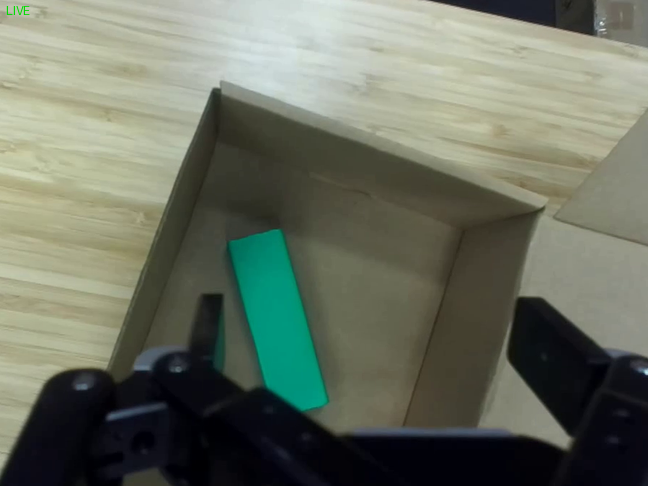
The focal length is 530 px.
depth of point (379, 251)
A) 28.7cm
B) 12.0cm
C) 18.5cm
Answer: A) 28.7cm
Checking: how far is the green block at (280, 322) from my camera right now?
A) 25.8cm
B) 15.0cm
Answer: A) 25.8cm
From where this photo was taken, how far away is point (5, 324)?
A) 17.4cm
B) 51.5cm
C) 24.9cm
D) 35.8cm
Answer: C) 24.9cm
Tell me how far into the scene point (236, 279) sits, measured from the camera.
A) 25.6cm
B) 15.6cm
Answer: A) 25.6cm
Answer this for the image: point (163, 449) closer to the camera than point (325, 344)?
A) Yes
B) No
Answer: A) Yes
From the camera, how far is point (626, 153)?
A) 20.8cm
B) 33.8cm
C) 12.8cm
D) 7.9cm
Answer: A) 20.8cm
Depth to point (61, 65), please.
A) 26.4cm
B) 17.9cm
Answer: A) 26.4cm
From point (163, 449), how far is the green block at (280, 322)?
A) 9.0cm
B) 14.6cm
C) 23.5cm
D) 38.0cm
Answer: B) 14.6cm
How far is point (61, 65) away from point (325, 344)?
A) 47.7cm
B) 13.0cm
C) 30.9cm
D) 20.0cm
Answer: D) 20.0cm
